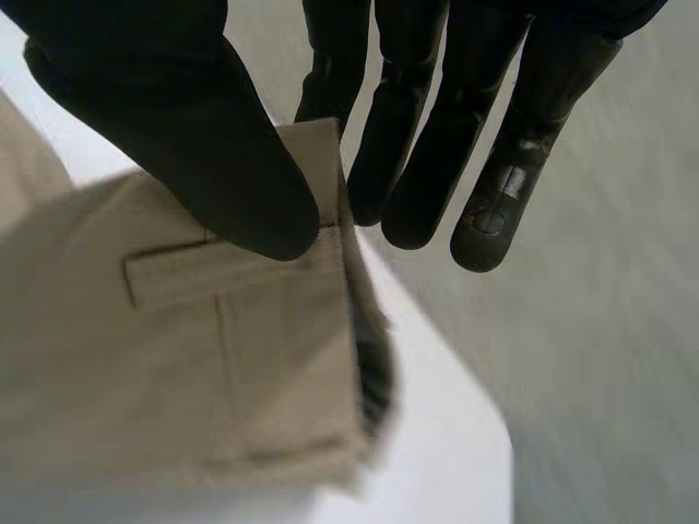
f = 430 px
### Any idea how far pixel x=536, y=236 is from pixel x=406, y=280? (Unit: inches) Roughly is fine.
8

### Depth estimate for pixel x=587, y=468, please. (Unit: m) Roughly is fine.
0.65

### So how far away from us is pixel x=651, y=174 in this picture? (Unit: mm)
547

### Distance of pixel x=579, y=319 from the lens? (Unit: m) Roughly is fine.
0.61

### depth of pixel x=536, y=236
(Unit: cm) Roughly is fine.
61

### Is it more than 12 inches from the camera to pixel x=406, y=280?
Yes.

